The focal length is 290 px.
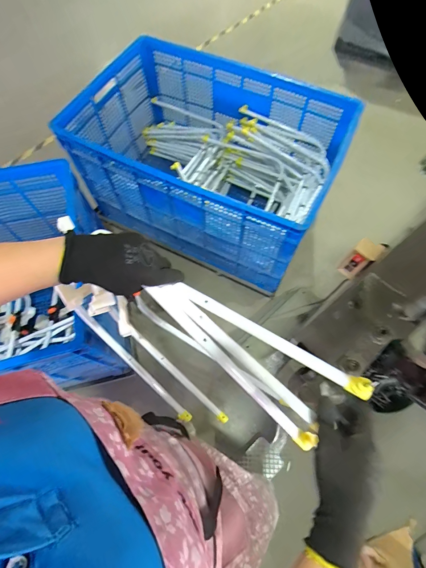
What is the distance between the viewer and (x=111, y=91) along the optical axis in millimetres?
1269

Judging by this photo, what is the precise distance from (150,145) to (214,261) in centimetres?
77.5

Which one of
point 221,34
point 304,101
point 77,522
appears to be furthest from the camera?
point 221,34

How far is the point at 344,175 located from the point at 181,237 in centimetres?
136.3

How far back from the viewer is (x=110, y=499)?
17.9cm

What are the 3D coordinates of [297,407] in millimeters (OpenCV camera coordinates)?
(115, 170, 398)

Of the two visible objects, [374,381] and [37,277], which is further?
[374,381]

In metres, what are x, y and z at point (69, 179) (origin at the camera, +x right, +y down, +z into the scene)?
(-0.524, -0.380, 1.054)

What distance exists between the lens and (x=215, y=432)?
127.3 centimetres

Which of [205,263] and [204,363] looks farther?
[205,263]

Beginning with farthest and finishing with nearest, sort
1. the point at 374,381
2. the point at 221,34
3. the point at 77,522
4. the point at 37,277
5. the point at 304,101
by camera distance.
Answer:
the point at 221,34, the point at 304,101, the point at 374,381, the point at 37,277, the point at 77,522

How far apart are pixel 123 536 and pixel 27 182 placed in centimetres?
117.6

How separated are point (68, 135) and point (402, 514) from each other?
206.6 centimetres

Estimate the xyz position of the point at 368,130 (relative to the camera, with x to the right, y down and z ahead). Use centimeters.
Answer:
(96.0, -94.7, 178.3)

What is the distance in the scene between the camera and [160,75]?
1347mm

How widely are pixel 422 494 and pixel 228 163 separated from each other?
5.771 feet

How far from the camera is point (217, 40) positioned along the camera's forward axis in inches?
87.72

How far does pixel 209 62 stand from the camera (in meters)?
1.221

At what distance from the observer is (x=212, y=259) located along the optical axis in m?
1.479

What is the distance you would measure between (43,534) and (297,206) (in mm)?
1267

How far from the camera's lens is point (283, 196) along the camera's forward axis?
1495mm

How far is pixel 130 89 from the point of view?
1.337 meters

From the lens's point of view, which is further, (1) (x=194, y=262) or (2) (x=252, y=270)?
(1) (x=194, y=262)
